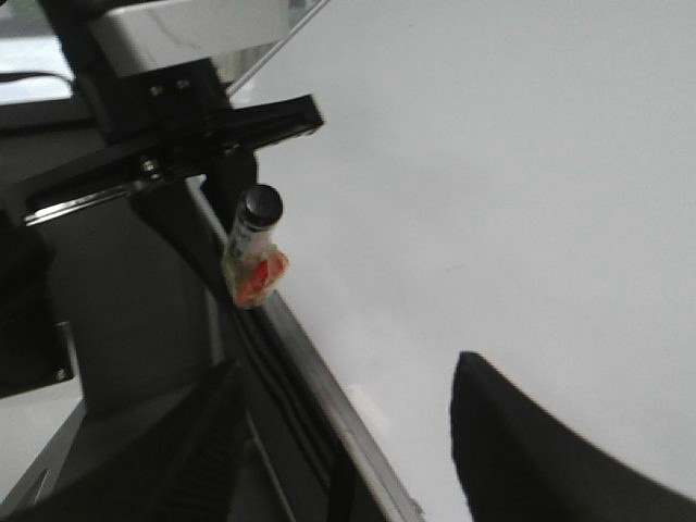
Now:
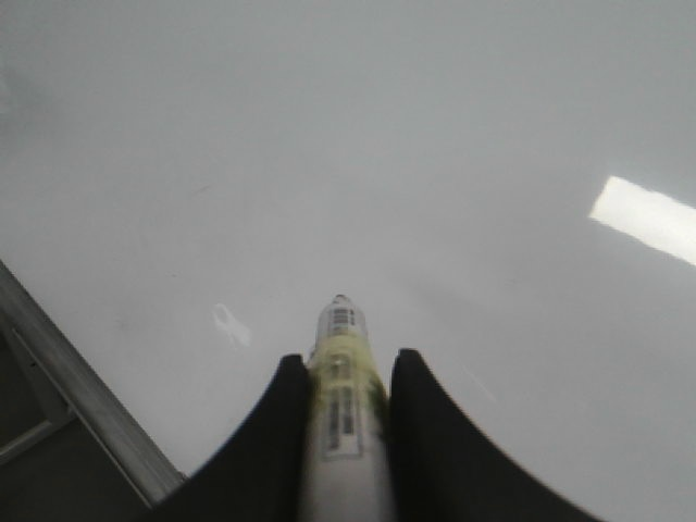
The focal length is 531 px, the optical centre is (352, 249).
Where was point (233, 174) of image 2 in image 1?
[479, 255]
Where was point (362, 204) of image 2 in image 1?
[605, 298]
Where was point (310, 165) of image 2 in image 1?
[554, 257]
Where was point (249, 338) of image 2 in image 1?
hidden
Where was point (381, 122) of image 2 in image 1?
[630, 228]
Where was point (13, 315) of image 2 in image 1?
[284, 340]
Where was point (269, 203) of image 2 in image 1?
[511, 284]
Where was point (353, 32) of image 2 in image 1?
[609, 150]
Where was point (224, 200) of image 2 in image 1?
[469, 276]
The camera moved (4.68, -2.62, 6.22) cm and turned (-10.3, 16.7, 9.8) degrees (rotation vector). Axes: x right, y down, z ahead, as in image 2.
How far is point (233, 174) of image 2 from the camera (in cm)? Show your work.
In image 1: (479, 255)
Lens distortion: small
Corrected for the turn = (479, 255) rotated by (10.3, -16.7, -9.8) degrees = (314, 151)
Disparity in x = 314 - 233 = 81 px
Pixels from centre = 314 - 352 = -38 px
Depth = (focal length * move right - pixels from centre * move ahead) / disparity = (531 * 4.68 - (-38) * 6.22) / 81 = (2485.08 - (-236.36)) / 81 = 2721.44 / 81 = 33.6 cm
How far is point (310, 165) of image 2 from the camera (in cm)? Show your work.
In image 1: (554, 257)
Lens distortion: small
Corrected for the turn = (554, 257) rotated by (10.3, -16.7, -9.8) degrees = (383, 143)
Disparity in x = 383 - 310 = 73 px
Pixels from centre = 383 - 352 = 31 px
Depth = (focal length * move right - pixels from centre * move ahead) / disparity = (531 * 4.68 - 31 * 6.22) / 73 = (2485.08 - 192.82) / 73 = 2292.26 / 73 = 31.4 cm
